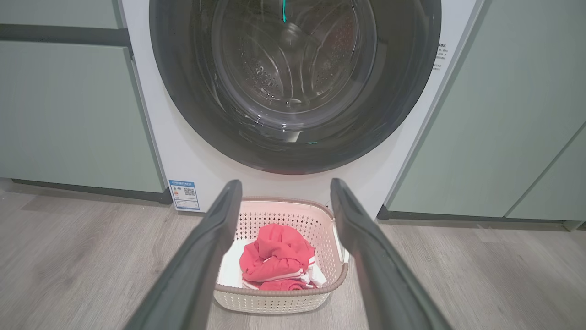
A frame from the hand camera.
the point at <403, 216> z-depth: 28.8 in
the point at <393, 102> z-depth: 17.3 in
the point at <56, 230> z-depth: 24.3 in
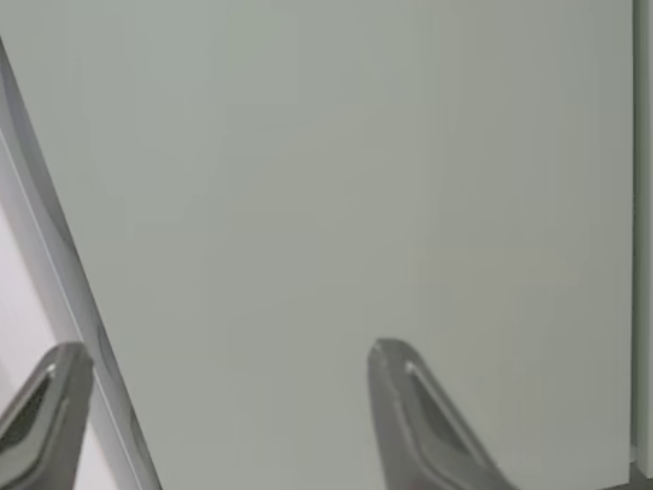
the point at <523, 193> z-depth: 21.9 in
the point at <355, 472> z-depth: 24.3 in
the point at <392, 290> z-depth: 22.1 in
